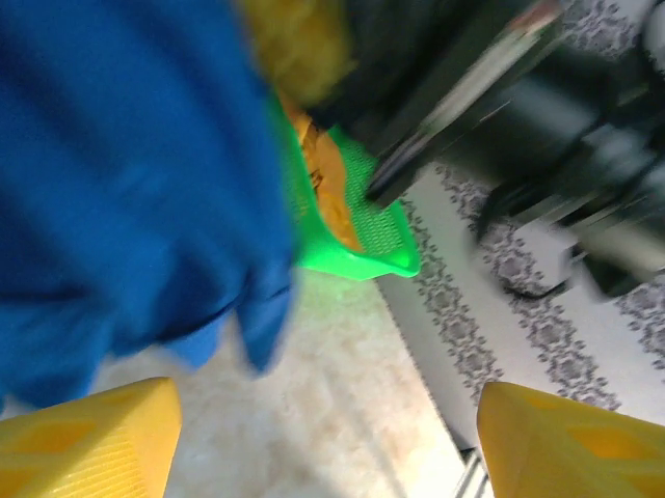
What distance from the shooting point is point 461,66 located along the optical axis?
0.093 m

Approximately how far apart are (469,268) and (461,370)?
0.182 m

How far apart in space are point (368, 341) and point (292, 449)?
23.5 centimetres

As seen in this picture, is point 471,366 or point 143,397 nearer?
point 143,397

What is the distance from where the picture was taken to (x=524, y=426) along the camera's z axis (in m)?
0.075

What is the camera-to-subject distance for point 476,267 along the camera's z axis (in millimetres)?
699

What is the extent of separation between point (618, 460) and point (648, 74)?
0.399 ft

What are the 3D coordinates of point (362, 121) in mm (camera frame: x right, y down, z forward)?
(11, -39, 123)

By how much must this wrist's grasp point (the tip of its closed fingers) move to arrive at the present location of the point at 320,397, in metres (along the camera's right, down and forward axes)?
(-0.007, 0.136, 0.384)

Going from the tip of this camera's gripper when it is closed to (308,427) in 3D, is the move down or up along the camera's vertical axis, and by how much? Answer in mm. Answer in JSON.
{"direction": "down", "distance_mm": 156}

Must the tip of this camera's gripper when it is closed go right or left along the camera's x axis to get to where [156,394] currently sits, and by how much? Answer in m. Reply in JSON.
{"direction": "left", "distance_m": 0.035}

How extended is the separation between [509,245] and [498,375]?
0.219 metres

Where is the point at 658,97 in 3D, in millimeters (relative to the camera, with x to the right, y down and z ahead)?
(102, -48, 124)

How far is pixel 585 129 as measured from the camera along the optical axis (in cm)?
12.0

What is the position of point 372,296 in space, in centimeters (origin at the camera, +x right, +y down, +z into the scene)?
(8.0, 7.4, 69.5)

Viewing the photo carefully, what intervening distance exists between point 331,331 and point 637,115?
0.470 meters

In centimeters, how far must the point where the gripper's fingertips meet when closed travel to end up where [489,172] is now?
8.8

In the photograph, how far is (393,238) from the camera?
68.6cm

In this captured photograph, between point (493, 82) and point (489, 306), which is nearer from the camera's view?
point (493, 82)

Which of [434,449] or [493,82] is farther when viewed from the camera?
[434,449]

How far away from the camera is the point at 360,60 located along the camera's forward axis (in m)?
0.108

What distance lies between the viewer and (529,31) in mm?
85

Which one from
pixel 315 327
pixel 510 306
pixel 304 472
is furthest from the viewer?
pixel 510 306

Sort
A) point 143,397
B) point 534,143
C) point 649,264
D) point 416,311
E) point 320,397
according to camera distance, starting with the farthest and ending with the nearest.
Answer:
point 416,311 > point 320,397 > point 649,264 > point 534,143 > point 143,397

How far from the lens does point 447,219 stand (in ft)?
2.377

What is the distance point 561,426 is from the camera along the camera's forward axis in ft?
0.229

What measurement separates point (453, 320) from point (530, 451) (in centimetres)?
68.3
